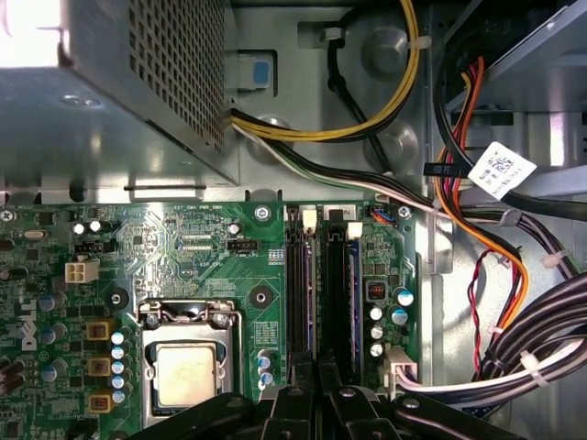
what depth is point (343, 41) at
19.6 cm
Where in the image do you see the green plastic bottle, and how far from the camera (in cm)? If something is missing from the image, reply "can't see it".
can't see it
At which pixel can you see the brushed-metal processor lid, and how far away, in cm? If something is missing from the image, reply "can't see it".
(186, 375), 18.1 cm
How far away does point (16, 103) sit from the point where this was shot?
6.0 cm
Give the pixel coordinates of the white coded tag. If something is missing from the image, reply "can't see it".
(501, 171)
